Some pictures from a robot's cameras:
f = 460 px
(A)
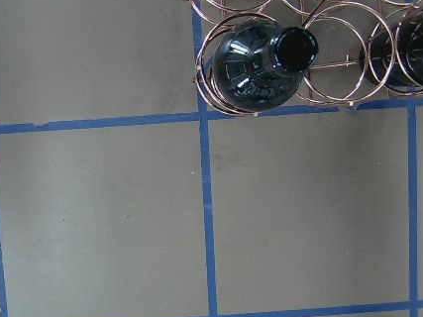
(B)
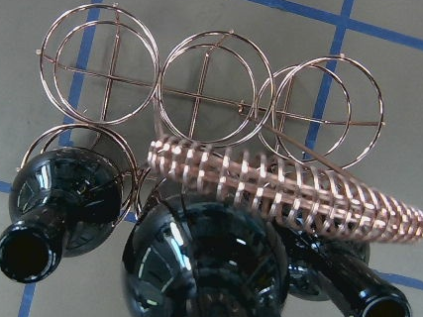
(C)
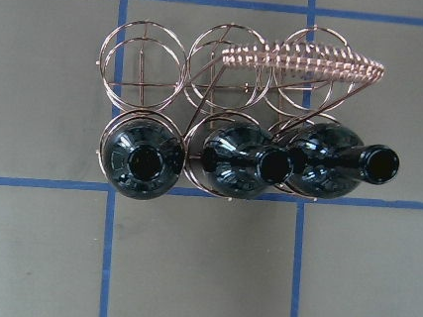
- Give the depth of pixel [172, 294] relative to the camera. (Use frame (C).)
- About 56.2 centimeters
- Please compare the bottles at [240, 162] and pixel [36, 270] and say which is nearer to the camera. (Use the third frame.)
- The bottles at [240, 162]
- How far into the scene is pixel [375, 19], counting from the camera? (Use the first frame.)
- About 52.4 centimeters
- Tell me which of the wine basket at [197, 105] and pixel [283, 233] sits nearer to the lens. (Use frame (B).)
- Pixel [283, 233]
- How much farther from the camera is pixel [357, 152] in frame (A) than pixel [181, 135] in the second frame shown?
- 9.2 centimeters
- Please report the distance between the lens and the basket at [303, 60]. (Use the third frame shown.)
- About 25.4 centimeters
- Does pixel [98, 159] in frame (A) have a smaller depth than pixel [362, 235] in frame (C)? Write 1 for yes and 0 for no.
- 1
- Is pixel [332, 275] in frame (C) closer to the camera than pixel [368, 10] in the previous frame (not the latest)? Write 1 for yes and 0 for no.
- 0
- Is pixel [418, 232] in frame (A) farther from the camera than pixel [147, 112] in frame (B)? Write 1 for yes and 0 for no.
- 1
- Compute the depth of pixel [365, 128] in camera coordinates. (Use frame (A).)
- About 53.5 centimeters
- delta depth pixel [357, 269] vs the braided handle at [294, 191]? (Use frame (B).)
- About 10.5 centimeters
